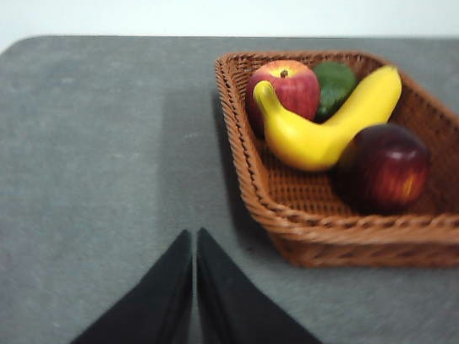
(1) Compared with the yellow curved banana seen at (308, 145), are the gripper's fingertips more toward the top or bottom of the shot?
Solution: Bottom.
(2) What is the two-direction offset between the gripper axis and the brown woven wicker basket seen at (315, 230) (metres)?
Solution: Right: 0.065 m, down: 0.044 m.
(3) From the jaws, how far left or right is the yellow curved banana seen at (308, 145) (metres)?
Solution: Right: 0.087 m.
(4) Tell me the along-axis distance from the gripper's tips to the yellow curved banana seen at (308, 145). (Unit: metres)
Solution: Around 0.177 m.
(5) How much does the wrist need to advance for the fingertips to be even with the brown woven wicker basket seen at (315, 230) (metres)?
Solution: Around 0.076 m.
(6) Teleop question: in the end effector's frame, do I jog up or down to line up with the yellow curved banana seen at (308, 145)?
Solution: Down.
